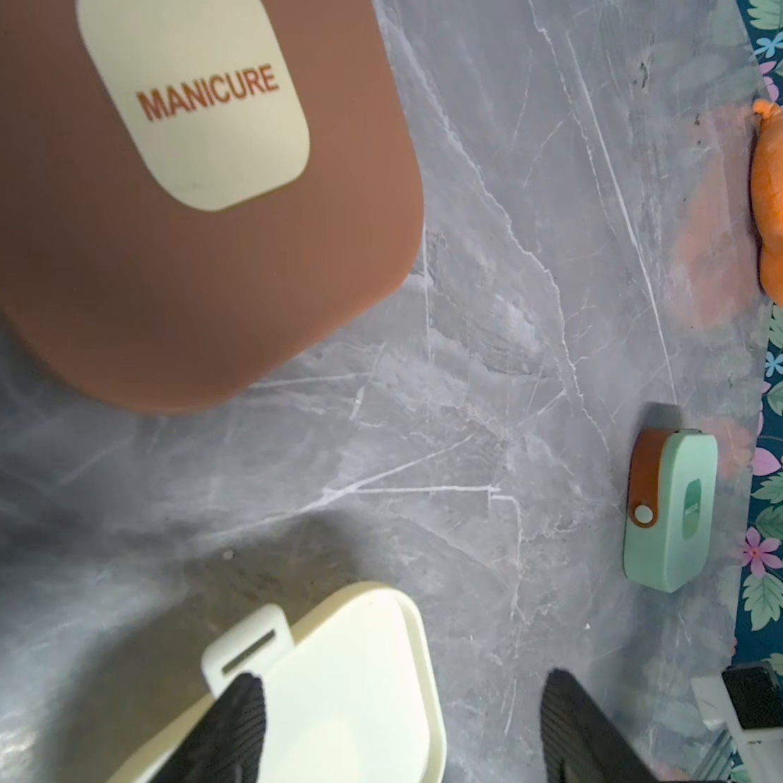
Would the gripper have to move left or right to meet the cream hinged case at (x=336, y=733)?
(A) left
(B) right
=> A
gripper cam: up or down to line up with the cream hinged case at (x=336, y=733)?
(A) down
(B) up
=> A
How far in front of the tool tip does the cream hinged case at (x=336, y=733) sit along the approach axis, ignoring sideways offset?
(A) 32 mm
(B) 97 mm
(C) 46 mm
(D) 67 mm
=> A
